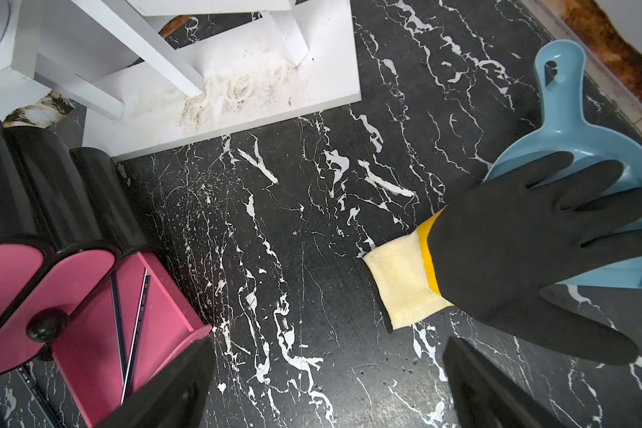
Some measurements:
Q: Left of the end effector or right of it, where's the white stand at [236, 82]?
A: Pretty sure it's left.
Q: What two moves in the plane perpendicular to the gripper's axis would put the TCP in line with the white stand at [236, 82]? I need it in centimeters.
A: Shift 13.5 cm left and 8.4 cm up.
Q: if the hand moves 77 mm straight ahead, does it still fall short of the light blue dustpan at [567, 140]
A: Yes
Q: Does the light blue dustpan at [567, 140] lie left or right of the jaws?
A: right
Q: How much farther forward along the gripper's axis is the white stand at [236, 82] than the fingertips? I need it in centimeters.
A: 32.3 cm or so.
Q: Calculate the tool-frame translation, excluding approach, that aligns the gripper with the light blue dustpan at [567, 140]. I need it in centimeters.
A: Move 21.6 cm right and 4.1 cm up.
